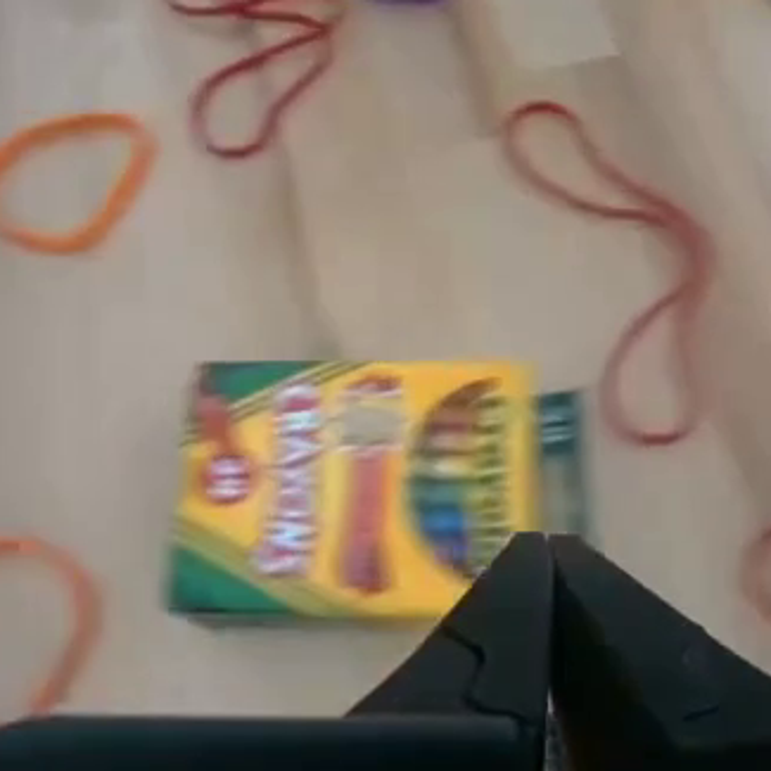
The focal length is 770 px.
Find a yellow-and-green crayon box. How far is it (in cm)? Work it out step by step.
Location: (357, 461)
Edges: (181, 491), (537, 491)
Span in the image = 537 - 181 = 356 px
True span ≈ 9.6 cm
Depth = focal length * true span / span in the image = 770 * 9.6 / 356 = 20.8 cm
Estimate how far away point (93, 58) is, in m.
0.296
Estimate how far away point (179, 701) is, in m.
0.215
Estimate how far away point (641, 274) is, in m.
0.263
